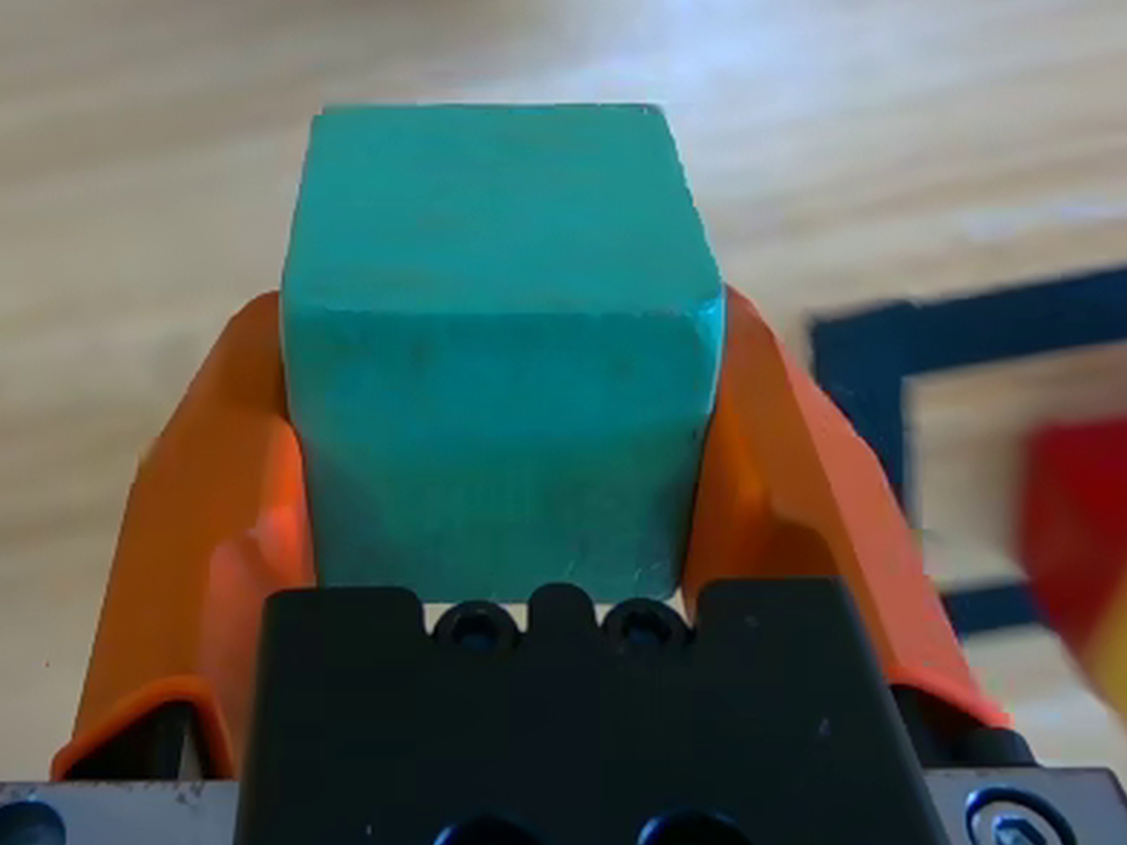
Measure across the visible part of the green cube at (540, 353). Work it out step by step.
Physical span: about 4.0 cm
Edges: (283, 353), (723, 353)
Span in pixels = 723 - 283 = 440 px
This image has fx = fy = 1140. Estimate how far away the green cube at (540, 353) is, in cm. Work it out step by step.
Depth = focal length * physical span / span in pixels = 1140 * 4.0 / 440 = 10.4 cm
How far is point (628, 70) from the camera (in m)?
0.205
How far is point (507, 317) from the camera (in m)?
0.100
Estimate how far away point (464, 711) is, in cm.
6.9
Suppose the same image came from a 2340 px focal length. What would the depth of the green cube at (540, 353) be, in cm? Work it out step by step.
Depth = focal length * physical span / span in pixels = 2340 * 4.0 / 440 = 21.3 cm
